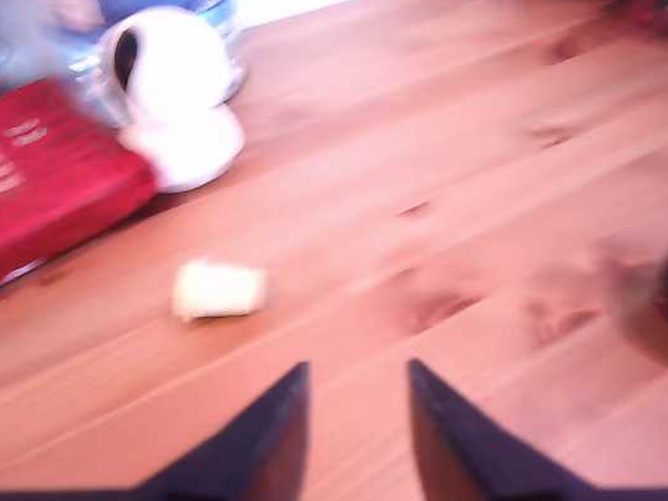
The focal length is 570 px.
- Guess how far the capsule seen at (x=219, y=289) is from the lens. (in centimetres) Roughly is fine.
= 33
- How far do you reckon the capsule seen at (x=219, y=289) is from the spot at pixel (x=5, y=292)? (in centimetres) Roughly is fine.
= 15
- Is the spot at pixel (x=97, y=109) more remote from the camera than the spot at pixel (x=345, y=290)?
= Yes.
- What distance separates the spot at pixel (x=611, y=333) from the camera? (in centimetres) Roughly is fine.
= 34
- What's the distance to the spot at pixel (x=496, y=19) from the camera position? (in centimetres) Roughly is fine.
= 62
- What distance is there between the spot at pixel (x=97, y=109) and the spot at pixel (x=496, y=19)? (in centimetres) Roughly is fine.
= 42
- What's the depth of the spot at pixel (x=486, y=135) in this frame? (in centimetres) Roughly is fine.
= 47
